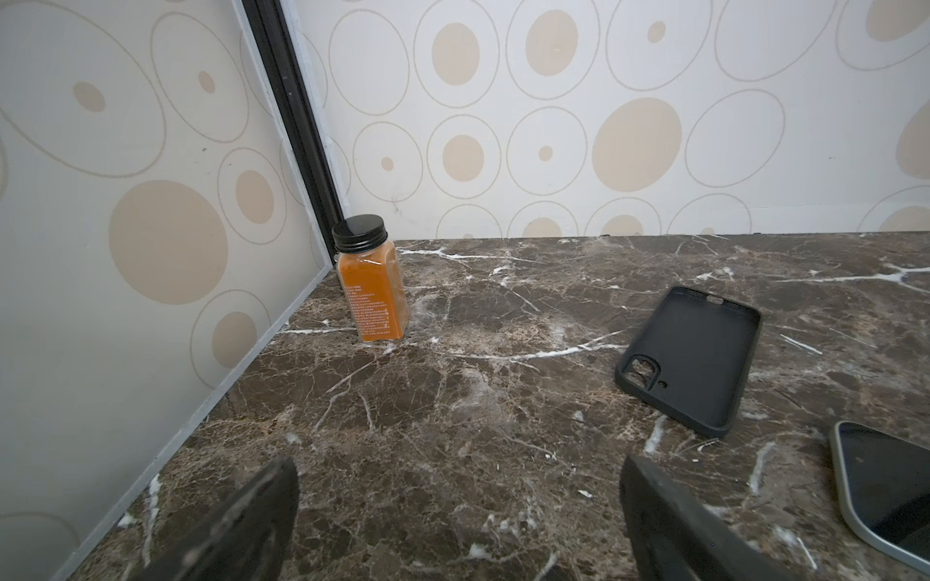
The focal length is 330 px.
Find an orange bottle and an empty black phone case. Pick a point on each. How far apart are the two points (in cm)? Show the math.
Orange bottle: at (372, 287), depth ≈ 27.2 cm
Empty black phone case: at (689, 359), depth ≈ 25.5 cm
Gap across the image ≈ 25.9 cm
Depth gap = 27.2 − 25.5 = 1.7 cm
Total distance = √(gap across the image² + depth gap²) = √(25.9² + 1.7²) = 26.0 cm
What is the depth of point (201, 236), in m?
0.322
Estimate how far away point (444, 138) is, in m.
0.441
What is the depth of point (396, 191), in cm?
48.8
